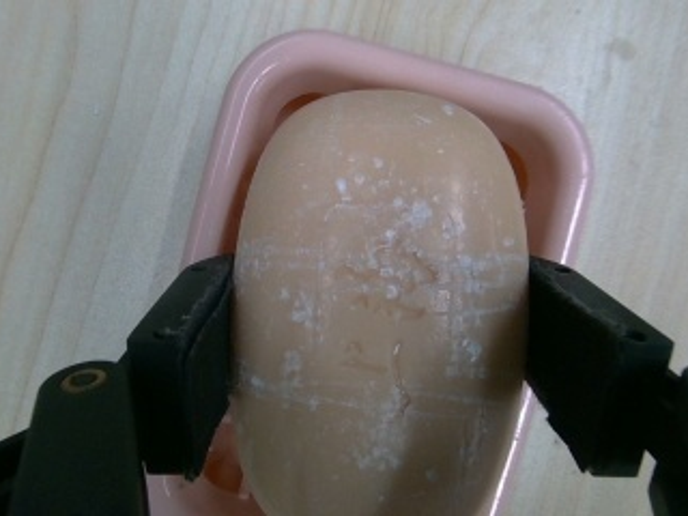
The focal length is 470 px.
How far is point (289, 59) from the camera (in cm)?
9.9
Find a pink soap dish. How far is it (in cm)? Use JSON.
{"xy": [308, 65], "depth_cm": 10.1}
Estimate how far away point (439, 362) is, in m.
0.075
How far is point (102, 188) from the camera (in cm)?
13.2
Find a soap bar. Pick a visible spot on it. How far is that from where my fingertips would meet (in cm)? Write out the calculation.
Where the fingertips would meet: at (373, 289), depth ≈ 11.4 cm
Soap bar: at (379, 319), depth ≈ 7.5 cm
Forward = object depth − fingertip depth = 7.5 − 11.4 = -3.9 cm
Right of the fingertips ≈ -0.2 cm
Down from the fingertips ≈ 0.2 cm
Straight-line distance = √(forward² + right² + down²) = √((-3.9)² + (-0.2)² + 0.2²) = 3.9 cm
